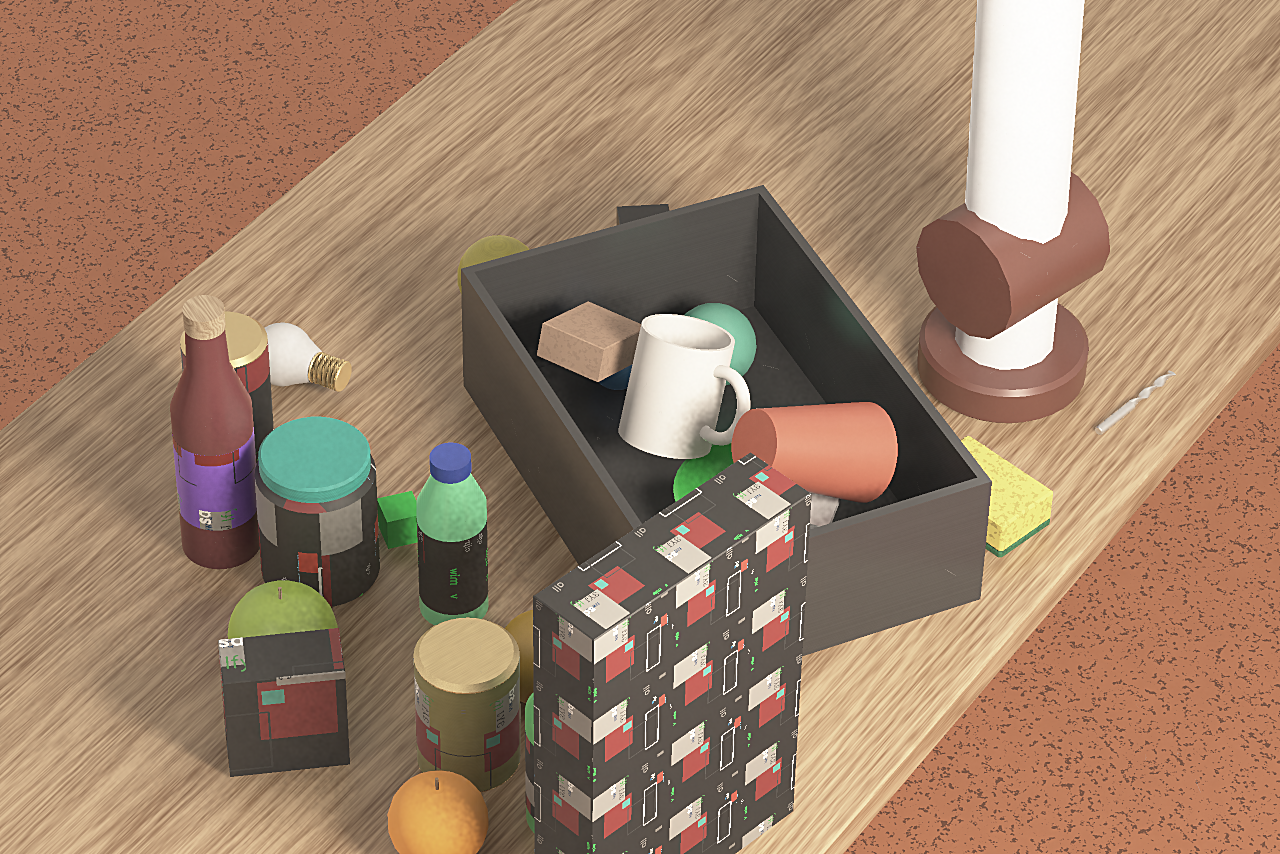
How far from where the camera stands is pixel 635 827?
262.8cm

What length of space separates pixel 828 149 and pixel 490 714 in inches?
31.46

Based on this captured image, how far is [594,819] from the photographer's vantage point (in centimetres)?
258.3

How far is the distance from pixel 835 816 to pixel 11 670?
61.3 centimetres

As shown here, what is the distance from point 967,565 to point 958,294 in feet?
0.795

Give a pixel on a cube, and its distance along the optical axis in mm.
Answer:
(398, 519), 2960 mm

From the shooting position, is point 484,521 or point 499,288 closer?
point 484,521

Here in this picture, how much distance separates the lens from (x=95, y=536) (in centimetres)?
298.2

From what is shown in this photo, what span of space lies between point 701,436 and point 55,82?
1.920 metres

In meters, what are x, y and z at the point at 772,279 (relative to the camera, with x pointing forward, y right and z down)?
(3.136, 0.106, -0.118)

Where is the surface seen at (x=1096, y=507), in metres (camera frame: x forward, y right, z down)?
(3.021, 0.351, 0.062)

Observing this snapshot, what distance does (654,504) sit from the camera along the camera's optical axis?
3.012 m

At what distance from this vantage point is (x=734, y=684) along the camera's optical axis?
8.624ft

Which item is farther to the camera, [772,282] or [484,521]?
[772,282]

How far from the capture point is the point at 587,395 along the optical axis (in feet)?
10.188

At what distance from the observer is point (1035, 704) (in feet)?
12.940

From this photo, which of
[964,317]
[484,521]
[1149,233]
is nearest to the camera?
[484,521]

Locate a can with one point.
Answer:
(468,701)

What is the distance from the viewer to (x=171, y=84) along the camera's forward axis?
184.79 inches
